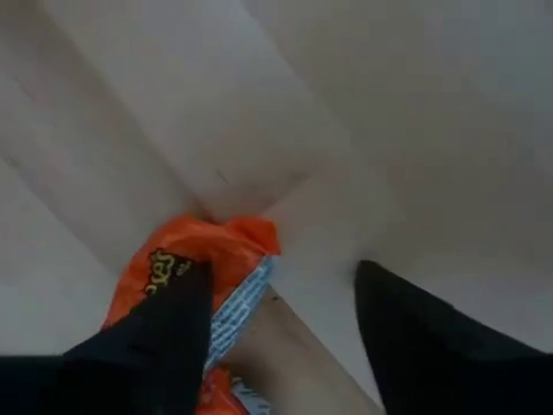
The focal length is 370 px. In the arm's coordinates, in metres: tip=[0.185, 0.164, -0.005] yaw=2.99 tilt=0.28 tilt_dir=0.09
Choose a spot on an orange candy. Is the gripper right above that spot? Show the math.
Orange candy: pixel (190, 243)
Going straight down, the gripper lands at: (280, 273)
Gap right in the image: about -0.023 m
Gap up in the image: about 0.013 m
Image right, in the arm's axes = (cos(yaw), sin(yaw)) = (cos(2.99), sin(2.99)) = (-0.989, 0.151)
Image up, in the arm's axes = (-sin(yaw), cos(yaw)) = (-0.151, -0.989)
Move = gap right * image right + gap up * image up = -0.023 * (-0.989, 0.151) + 0.013 * (-0.151, -0.989) = (0.021, -0.016) m
Goal = tip + move = (0.185, 0.164) + (0.021, -0.016) = (0.206, 0.148) m
Distance to move = sqrt(0.021^2 + (-0.016)^2) = 0.026 m
Lined up (within 0.02 m)? 0.026 >= 0.02, so no
